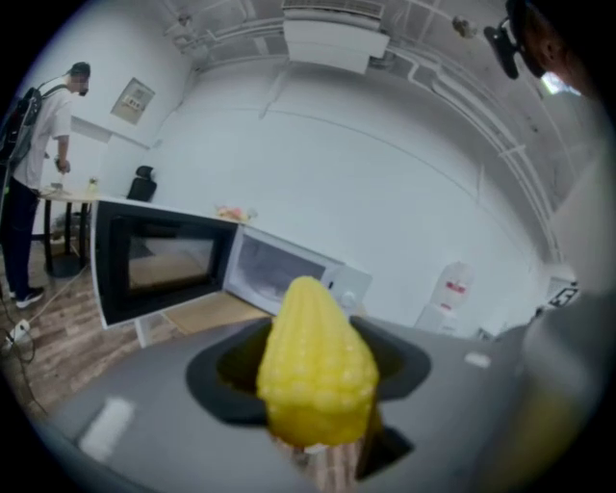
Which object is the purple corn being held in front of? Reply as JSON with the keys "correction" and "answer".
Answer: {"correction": "The corn is yellow, not purple.", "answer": "an open microwave"}
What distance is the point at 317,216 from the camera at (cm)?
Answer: 119.3
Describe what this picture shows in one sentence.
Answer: A gripper holds a piece of corn in front of an open microwave in a white-walled room, while a person wearing a cap and backpack stands at a table on the left.
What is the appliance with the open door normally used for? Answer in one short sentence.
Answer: It is used for heating or cooking food quickly.
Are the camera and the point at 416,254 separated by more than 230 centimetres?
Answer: no
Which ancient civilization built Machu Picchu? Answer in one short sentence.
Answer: The Inca built Machu Picchu.
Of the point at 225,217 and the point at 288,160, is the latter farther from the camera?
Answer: yes
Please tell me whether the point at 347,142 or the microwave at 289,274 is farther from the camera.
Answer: point at 347,142
